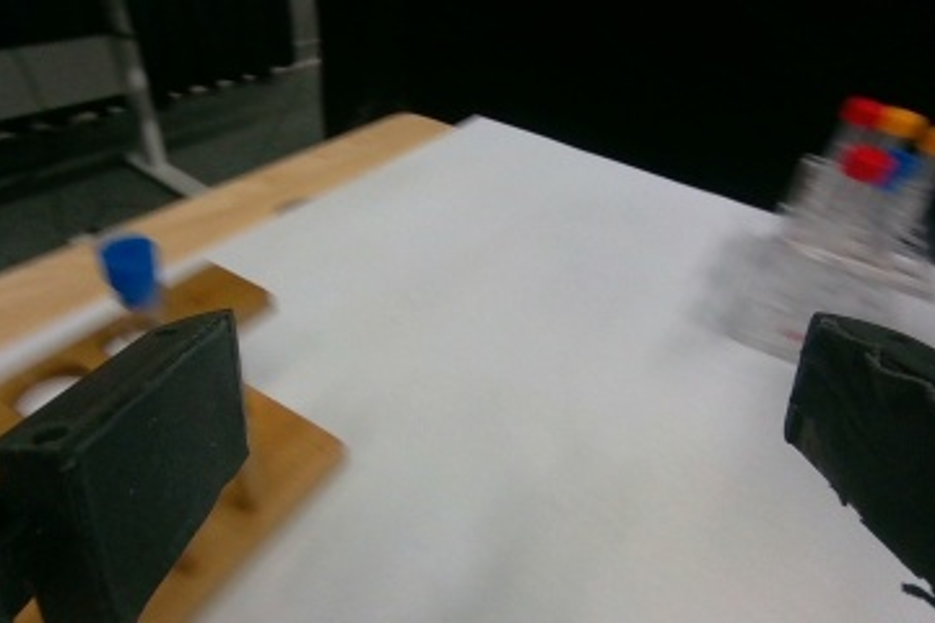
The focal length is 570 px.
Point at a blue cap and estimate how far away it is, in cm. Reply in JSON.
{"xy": [128, 253], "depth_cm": 17.0}
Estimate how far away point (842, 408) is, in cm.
7.7
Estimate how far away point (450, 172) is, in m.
0.507
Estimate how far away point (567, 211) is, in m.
0.474
